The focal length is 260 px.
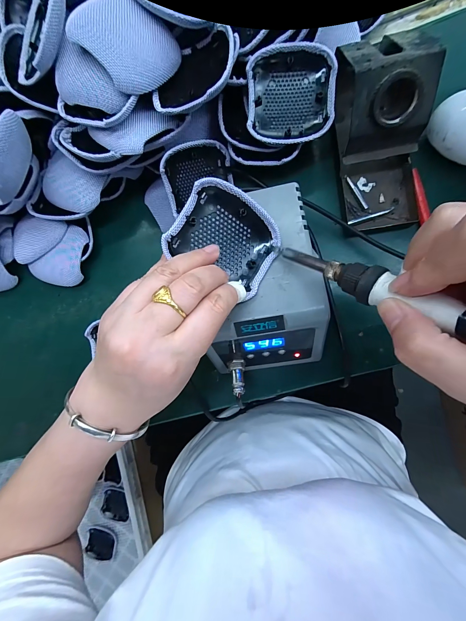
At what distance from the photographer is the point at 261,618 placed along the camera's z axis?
0.15 meters

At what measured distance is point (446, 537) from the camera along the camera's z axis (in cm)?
18.8

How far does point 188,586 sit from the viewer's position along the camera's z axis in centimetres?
17.3

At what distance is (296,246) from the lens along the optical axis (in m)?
0.22

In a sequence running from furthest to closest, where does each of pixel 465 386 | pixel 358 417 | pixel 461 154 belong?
pixel 358 417
pixel 461 154
pixel 465 386

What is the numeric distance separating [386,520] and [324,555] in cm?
5.2

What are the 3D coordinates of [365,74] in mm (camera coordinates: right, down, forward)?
(108, -193, 214)

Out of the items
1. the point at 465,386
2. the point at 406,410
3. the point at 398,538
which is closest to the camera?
the point at 465,386

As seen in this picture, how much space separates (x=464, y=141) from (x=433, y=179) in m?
0.07

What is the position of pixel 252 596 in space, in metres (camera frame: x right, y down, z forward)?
(0.012, 0.177, 0.163)

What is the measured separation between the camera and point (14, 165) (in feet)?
0.88

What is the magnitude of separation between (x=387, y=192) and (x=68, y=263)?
0.38 meters

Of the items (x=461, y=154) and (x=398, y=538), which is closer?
(x=398, y=538)

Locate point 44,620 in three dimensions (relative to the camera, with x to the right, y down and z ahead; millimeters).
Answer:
(-136, 224, 190)

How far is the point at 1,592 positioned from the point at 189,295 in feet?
0.88

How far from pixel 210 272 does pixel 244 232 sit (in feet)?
0.21

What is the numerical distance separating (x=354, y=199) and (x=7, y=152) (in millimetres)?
354

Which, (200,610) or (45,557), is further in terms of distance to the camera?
(45,557)

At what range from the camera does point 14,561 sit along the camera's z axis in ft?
0.71

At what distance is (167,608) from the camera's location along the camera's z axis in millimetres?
167

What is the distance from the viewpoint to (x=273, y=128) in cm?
26.0

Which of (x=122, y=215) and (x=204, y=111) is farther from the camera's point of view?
(x=122, y=215)

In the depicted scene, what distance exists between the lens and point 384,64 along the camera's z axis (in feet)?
0.69
